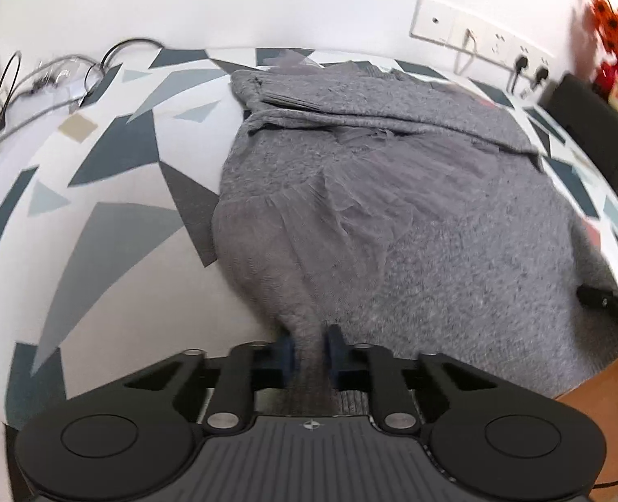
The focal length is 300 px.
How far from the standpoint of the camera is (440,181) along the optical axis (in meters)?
0.251

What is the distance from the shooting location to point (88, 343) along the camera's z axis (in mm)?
146

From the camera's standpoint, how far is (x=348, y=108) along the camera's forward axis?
0.284 meters

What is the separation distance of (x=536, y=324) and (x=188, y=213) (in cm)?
27.5

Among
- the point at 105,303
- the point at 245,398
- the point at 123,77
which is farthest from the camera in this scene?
the point at 123,77

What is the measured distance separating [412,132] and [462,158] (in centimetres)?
5.9

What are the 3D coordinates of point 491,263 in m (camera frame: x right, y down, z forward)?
(0.141, 0.009, 0.205)

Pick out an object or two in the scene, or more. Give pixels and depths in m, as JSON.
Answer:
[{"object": "sweater", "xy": [390, 203], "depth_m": 0.224}]

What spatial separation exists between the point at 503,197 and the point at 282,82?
27.5cm

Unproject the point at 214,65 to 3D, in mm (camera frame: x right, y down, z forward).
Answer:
(-149, -293, 397)

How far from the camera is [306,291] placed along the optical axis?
169mm

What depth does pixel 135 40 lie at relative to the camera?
398mm

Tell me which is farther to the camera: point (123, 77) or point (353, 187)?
point (123, 77)

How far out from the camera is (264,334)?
0.542 feet

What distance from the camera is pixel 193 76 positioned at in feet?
1.220

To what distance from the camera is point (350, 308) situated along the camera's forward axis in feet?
0.544

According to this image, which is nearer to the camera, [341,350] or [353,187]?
[341,350]

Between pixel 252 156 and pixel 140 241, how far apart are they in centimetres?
11.8
